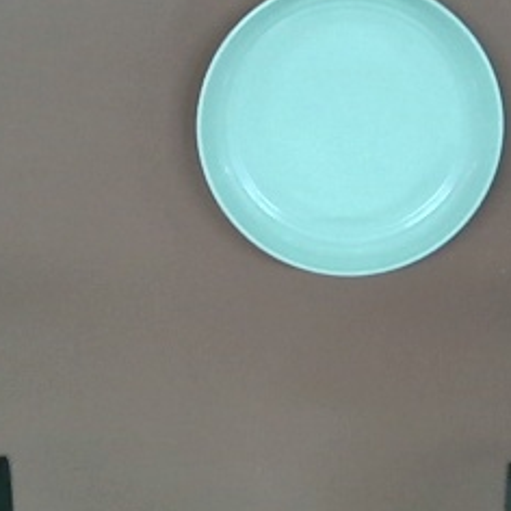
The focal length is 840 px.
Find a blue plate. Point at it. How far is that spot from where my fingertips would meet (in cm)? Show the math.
Where the fingertips would meet: pixel (266, 481), depth ≈ 16.4 cm
Blue plate: pixel (351, 107), depth ≈ 56.0 cm
Forward = object depth - fingertip depth = 56.0 - 16.4 = 39.6 cm
Right of the fingertips ≈ 3.1 cm
Down from the fingertips ≈ -10.6 cm
Distance = √(forward² + right² + down²) = √(39.6² + 3.1² + (-10.6)²) = 41.1 cm
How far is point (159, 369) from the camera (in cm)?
61.3
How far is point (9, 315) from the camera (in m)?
0.603
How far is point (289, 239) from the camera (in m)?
0.576
